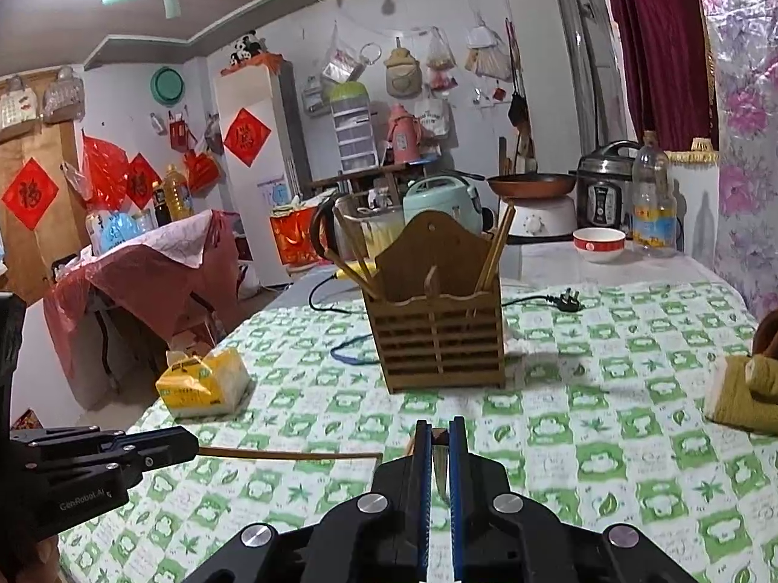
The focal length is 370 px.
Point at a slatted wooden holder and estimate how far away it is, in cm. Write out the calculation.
Pixel: (438, 333)
Opposite edges: (428, 211), (437, 386)
Size in the image = √((437 − 428)² + (386 − 211)²) = 175 px
True size ≈ 20.1 cm
Depth = focal length × true size ÷ size in the image = 370 × 20.1 ÷ 175 = 42.5 cm
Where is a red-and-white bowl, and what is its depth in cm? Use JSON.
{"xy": [599, 245], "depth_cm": 71.3}
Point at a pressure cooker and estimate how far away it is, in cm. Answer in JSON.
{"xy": [603, 200], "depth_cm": 85.5}
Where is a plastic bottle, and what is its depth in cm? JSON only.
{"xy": [653, 221], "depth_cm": 70.4}
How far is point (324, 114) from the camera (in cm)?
223.6
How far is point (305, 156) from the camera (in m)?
2.398
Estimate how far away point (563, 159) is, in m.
2.060
